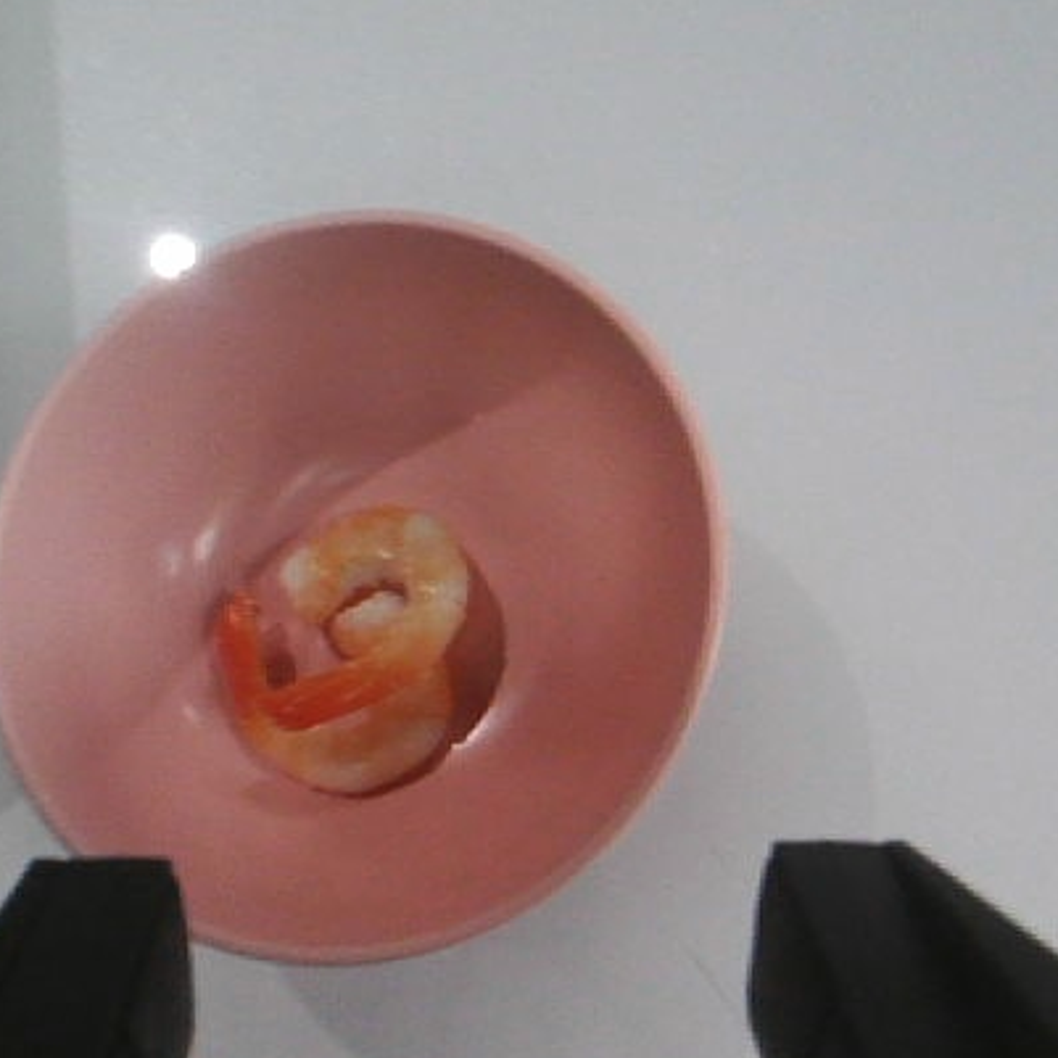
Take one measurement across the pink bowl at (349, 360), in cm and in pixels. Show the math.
Actual size ≈ 13.0 cm
Opposite edges: (64, 378), (645, 790)
Size in the image = √((645 − 64)² + (790 − 378)²) = 712 px
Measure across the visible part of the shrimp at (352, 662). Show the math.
Actual size ≈ 5.6 cm
Opposite edges: (245, 738), (469, 579)
Size in the image = √((469 − 245)² + (738 − 579)²) = 275 px
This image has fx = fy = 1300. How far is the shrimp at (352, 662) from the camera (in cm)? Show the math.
Distance = focal length × actual size / size in the image = 1300 × 5.6 / 275 = 26.5 cm
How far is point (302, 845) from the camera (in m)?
0.25
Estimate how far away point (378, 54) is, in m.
0.31
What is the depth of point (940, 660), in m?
0.27
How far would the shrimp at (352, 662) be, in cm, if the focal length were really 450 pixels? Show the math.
Distance = focal length × actual size / size in the image = 450 × 5.6 / 275 = 9.2 cm
